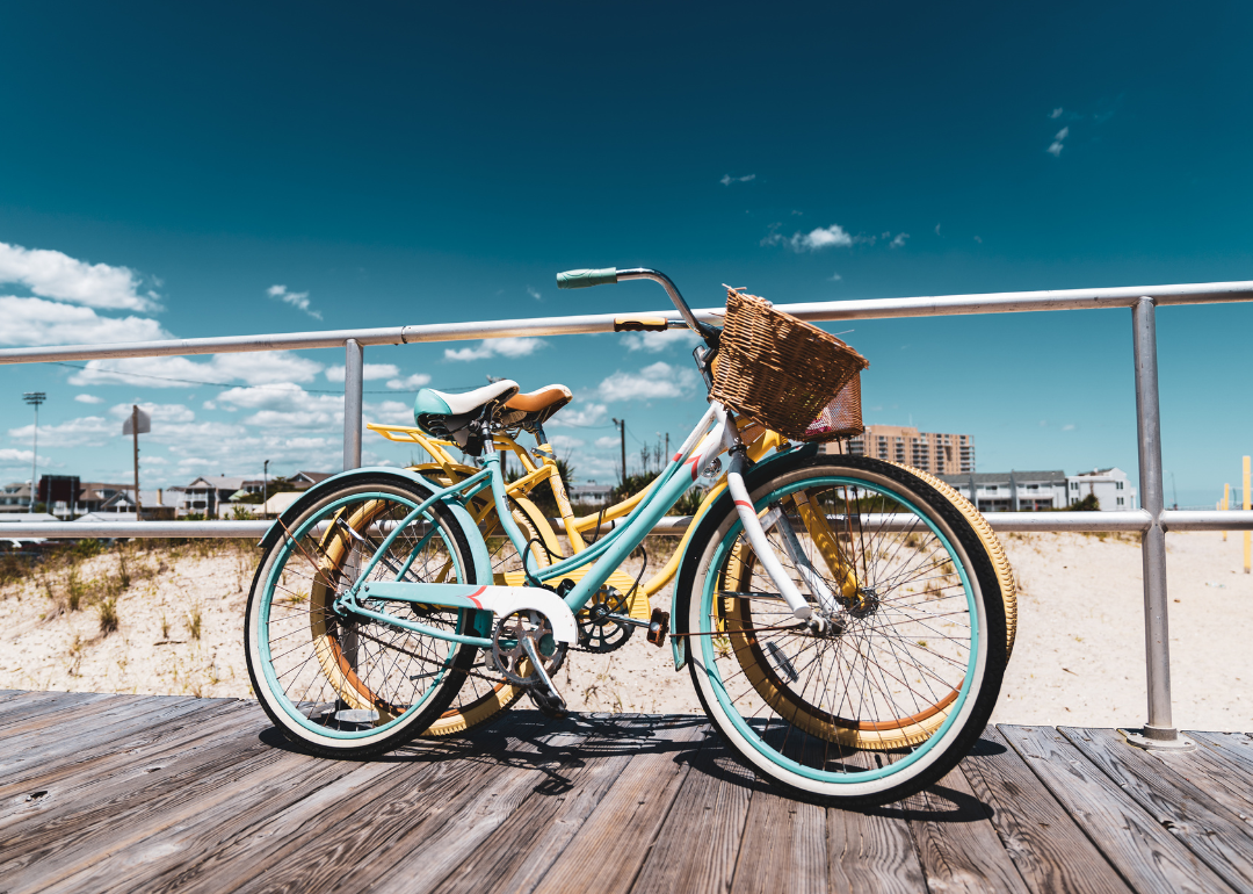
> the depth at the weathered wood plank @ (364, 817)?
About 4.8 feet.
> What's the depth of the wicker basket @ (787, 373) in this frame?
About 4.9 feet.
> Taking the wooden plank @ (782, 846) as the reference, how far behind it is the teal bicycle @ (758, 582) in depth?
About 1.6 feet.
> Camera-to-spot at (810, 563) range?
About 5.2 feet.
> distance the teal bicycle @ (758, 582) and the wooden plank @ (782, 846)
About 2.0 feet.
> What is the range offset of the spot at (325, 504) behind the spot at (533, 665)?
About 0.9 feet.
